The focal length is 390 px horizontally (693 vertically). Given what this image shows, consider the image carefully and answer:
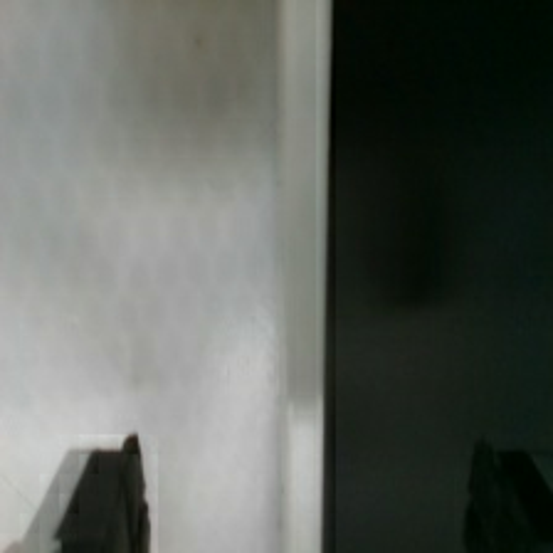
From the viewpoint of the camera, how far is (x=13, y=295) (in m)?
0.147

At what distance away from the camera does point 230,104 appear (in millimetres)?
136

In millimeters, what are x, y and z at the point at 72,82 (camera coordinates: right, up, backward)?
(-70, 36, -133)

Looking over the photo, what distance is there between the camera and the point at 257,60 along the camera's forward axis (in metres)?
0.133

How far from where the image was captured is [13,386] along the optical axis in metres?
0.154

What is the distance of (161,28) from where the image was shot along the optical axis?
0.427 feet

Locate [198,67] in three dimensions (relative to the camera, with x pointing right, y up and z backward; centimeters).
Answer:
(-2.8, 3.9, -13.3)

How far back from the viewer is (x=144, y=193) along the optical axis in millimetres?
141

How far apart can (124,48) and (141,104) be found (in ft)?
0.037

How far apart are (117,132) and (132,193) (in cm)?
1.3

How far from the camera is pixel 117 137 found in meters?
0.137

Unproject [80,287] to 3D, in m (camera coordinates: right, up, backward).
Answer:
(-0.075, -0.003, -0.147)

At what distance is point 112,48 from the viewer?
13.1 cm

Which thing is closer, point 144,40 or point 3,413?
point 144,40

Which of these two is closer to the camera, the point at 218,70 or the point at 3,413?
the point at 218,70

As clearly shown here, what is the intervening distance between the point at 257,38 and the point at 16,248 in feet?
0.323

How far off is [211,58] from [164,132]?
2.2 cm

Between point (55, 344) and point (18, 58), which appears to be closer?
point (18, 58)

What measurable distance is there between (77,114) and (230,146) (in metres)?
0.052

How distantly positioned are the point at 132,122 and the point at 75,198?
0.088ft

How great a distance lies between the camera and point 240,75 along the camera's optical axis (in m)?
0.134
